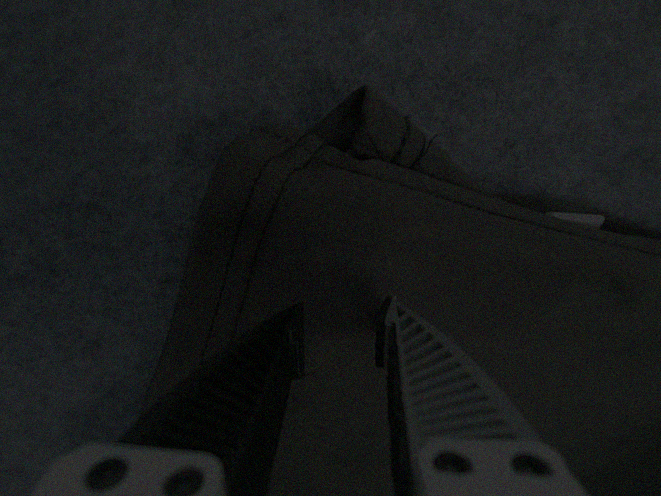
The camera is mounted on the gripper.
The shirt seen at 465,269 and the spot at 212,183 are 3.1in apart.
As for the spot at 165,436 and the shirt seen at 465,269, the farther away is the shirt seen at 465,269.
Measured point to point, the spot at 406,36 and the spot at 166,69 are 2.8in apart.
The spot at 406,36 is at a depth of 5.7in.
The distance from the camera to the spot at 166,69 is 5.4in.
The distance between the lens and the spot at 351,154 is 5.4in.
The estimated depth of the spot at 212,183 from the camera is 5.3in.
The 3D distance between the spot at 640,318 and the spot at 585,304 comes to 0.8in.
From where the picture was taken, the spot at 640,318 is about 5.9in away.
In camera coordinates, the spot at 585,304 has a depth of 5.8in.
